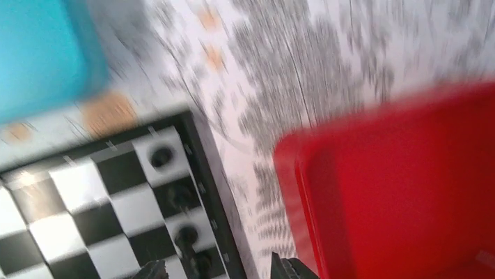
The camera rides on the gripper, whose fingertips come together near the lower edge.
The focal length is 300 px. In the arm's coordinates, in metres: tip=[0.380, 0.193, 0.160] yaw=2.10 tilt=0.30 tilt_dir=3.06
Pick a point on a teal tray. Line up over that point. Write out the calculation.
Teal tray: at (15, 48)
Going straight down, the gripper lands at: (196, 179)
Error right in the picture ≈ -0.123 m
Error up in the picture ≈ 0.097 m
Picture right, in the arm's axes = (cos(yaw), sin(yaw)) = (cos(2.10), sin(2.10)) = (-0.505, 0.863)
Picture up, in the arm's axes = (-sin(yaw), cos(yaw)) = (-0.863, -0.505)
Move = error right × picture right + error up × picture up = -0.123 × (-0.505, 0.863) + 0.097 × (-0.863, -0.505) = (-0.022, -0.155) m
Goal = tip + move = (0.380, 0.193) + (-0.022, -0.155) = (0.358, 0.038) m
Distance to move = √((-0.022)² + (-0.155)²) = 0.157 m
Lined up before moving (within 0.02 m)? 0.157 ≥ 0.02, so no
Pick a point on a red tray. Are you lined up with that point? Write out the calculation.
Red tray: at (395, 176)
Going straight down, the gripper lands at: (196, 179)
Error right in the picture ≈ 0.178 m
Error up in the picture ≈ -0.009 m
Picture right, in the arm's axes = (cos(yaw), sin(yaw)) = (cos(2.10), sin(2.10)) = (-0.505, 0.863)
Picture up, in the arm's axes = (-sin(yaw), cos(yaw)) = (-0.863, -0.505)
Move = error right × picture right + error up × picture up = 0.178 × (-0.505, 0.863) + (-0.009) × (-0.863, -0.505) = (-0.082, 0.158) m
Goal = tip + move = (0.380, 0.193) + (-0.082, 0.158) = (0.298, 0.351) m
Distance to move = √((-0.082)² + 0.158²) = 0.178 m
Lined up (within 0.02 m)? 0.178 ≥ 0.02, so no
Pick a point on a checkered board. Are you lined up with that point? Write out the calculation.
Checkered board: at (36, 245)
Going straight down, the gripper lands at: (196, 179)
Error right in the picture ≈ -0.123 m
Error up in the picture ≈ -0.045 m
Picture right, in the arm's axes = (cos(yaw), sin(yaw)) = (cos(2.10), sin(2.10)) = (-0.505, 0.863)
Picture up, in the arm's axes = (-sin(yaw), cos(yaw)) = (-0.863, -0.505)
Move = error right × picture right + error up × picture up = -0.123 × (-0.505, 0.863) + (-0.045) × (-0.863, -0.505) = (0.101, -0.083) m
Goal = tip + move = (0.380, 0.193) + (0.101, -0.083) = (0.481, 0.110) m
Distance to move = √(0.101² + (-0.083)²) = 0.131 m
Lined up (within 0.02 m)? 0.131 ≥ 0.02, so no
